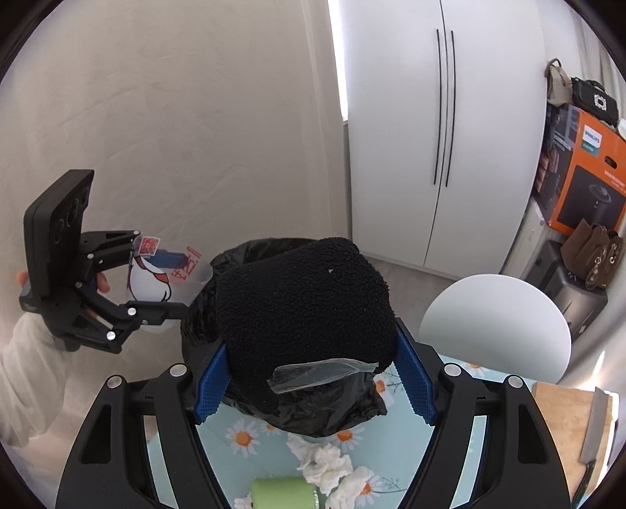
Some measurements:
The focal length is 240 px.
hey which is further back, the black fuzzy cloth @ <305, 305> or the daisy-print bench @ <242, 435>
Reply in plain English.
Out of the black fuzzy cloth @ <305, 305> and the daisy-print bench @ <242, 435>, the one further from the camera is the daisy-print bench.
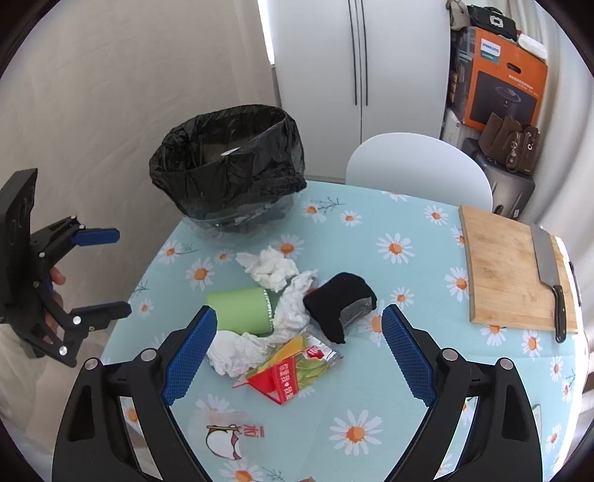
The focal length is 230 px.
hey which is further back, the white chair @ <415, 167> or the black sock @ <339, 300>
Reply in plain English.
Out of the white chair @ <415, 167> and the black sock @ <339, 300>, the one further from the camera is the white chair.
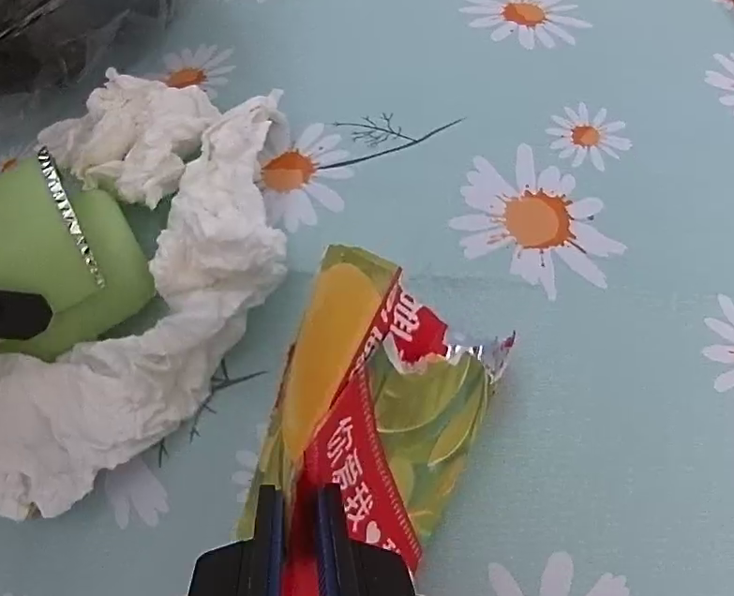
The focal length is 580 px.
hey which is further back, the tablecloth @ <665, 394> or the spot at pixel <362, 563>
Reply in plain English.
Out of the tablecloth @ <665, 394> and the spot at pixel <362, 563>, the one further from the camera is the tablecloth @ <665, 394>.
